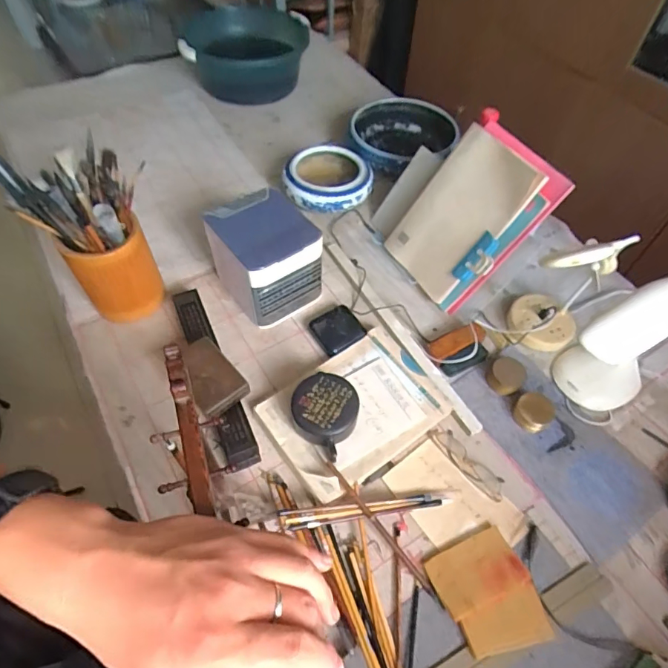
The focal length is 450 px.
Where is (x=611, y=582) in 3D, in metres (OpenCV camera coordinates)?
(0.378, 0.338, 0.619)

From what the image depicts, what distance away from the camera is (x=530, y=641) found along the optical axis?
0.566 m

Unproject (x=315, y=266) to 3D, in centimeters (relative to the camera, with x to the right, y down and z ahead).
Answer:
(-3.3, -12.0, 81.3)

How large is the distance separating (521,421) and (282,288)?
0.460 meters

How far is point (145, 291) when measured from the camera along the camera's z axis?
0.773 m

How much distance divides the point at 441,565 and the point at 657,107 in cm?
138.6

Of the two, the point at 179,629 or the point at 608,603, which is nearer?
the point at 179,629

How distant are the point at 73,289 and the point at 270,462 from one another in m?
0.512

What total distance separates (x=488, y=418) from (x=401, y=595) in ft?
1.012

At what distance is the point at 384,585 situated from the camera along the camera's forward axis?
0.610 metres

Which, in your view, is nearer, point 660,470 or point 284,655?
point 284,655

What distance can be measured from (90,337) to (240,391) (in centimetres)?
34.6

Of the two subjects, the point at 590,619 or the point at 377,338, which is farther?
the point at 377,338

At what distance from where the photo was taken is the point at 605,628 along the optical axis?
0.586 meters

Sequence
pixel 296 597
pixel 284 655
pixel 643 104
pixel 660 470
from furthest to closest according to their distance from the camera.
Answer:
pixel 643 104 → pixel 660 470 → pixel 296 597 → pixel 284 655

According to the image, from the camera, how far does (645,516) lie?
67.1 cm

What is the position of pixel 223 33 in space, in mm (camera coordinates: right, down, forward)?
(-364, -995, 1503)

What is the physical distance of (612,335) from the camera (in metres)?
0.480

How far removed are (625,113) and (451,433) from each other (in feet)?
4.022

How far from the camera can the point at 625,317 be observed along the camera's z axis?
1.596 ft

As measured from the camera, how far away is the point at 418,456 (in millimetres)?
710

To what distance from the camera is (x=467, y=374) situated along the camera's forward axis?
0.808 m

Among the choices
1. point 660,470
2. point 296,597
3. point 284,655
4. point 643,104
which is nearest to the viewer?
point 284,655
